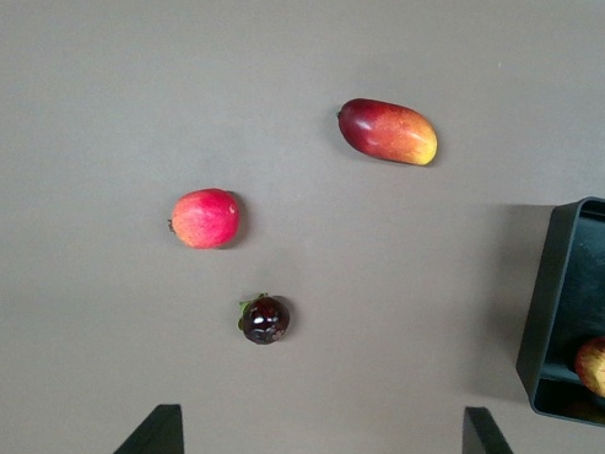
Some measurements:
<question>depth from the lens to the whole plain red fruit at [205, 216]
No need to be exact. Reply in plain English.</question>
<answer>56 cm, roughly.</answer>
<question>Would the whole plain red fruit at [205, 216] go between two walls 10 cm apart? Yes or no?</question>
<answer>Yes.</answer>
